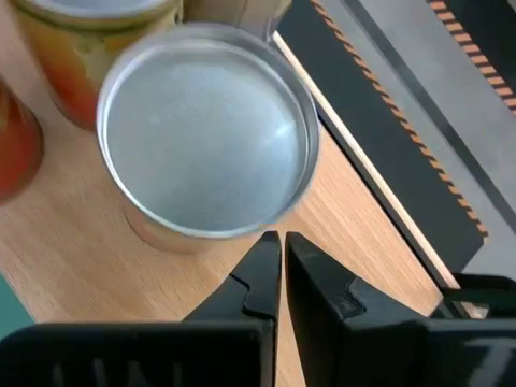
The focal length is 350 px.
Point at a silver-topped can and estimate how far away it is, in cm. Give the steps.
Pixel: (209, 134)
Endpoints: (173, 31), (244, 234)
Apparent size = √((244 - 173)² + (234 - 31)²) = 215 px
Actual size ≈ 6.5 cm
Depth = focal length × actual size / apparent size = 350 × 6.5 / 215 = 10.6 cm
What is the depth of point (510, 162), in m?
1.377
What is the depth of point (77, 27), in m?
0.105
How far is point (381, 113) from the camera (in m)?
1.248
